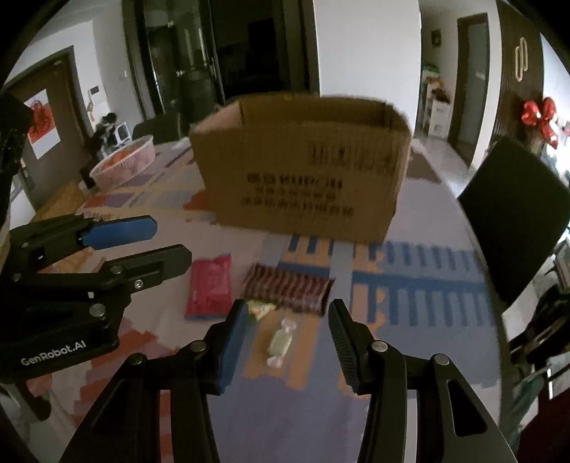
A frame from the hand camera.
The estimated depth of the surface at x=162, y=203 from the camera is 15.4 in.
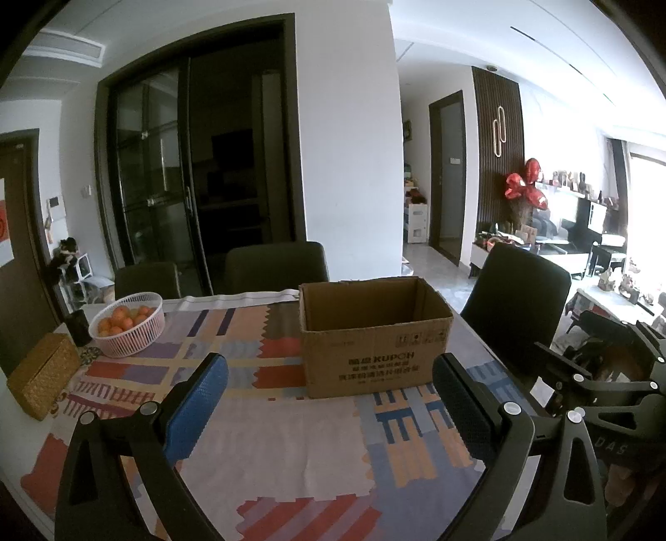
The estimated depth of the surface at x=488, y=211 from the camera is 88.8 in.
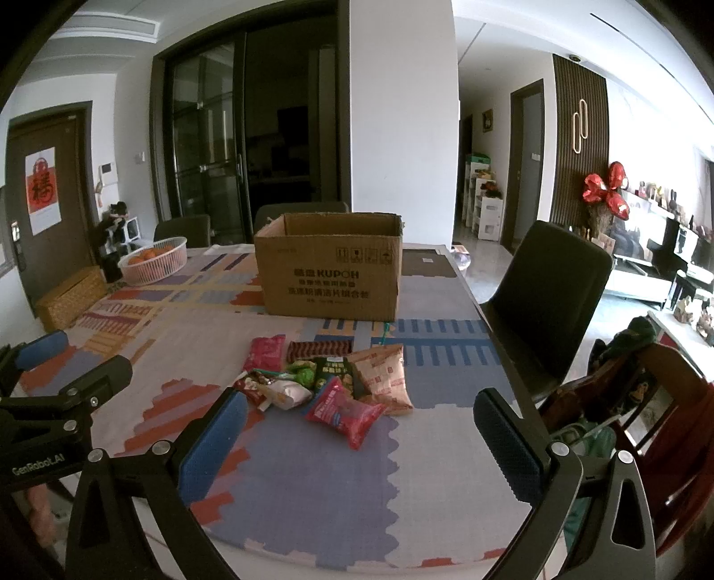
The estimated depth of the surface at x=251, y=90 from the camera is 51.6 in.
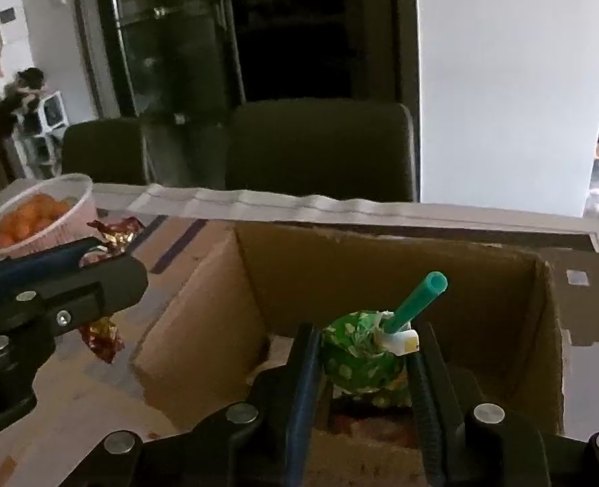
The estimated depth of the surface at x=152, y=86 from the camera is 71.2 in.
